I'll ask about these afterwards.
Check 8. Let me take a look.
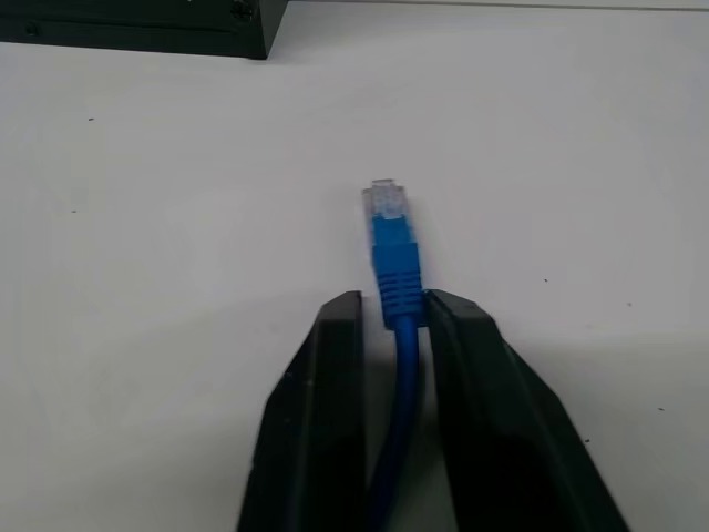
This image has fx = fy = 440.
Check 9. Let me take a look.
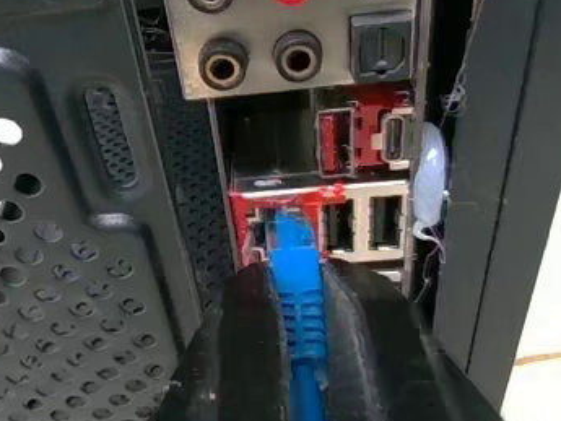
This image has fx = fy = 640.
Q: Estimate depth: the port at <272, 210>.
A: Approximately 124 mm.
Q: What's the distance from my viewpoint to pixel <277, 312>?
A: Its depth is about 76 mm.
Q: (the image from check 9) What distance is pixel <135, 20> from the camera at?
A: Roughly 95 mm.
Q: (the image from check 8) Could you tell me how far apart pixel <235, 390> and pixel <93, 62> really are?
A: Estimated: 156 mm.
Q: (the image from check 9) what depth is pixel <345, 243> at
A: I'd say 131 mm.
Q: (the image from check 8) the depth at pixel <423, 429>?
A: Depth: 85 mm.
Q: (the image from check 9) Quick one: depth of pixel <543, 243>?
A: Approximately 126 mm.
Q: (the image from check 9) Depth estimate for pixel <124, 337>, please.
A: That's 135 mm.
